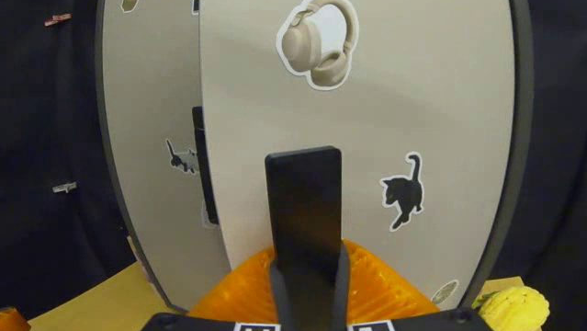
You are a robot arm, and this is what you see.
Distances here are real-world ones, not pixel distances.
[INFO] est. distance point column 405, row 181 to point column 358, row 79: 69 mm
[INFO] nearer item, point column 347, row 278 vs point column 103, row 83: Point column 347, row 278
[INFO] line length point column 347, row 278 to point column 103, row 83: 263 mm
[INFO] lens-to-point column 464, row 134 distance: 151 mm
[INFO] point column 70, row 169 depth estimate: 604 mm
